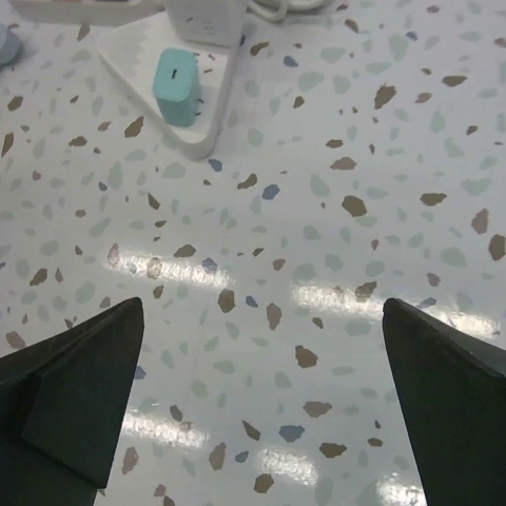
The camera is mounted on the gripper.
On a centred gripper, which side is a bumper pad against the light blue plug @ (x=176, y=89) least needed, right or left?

right

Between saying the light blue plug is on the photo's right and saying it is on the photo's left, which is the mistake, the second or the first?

the first

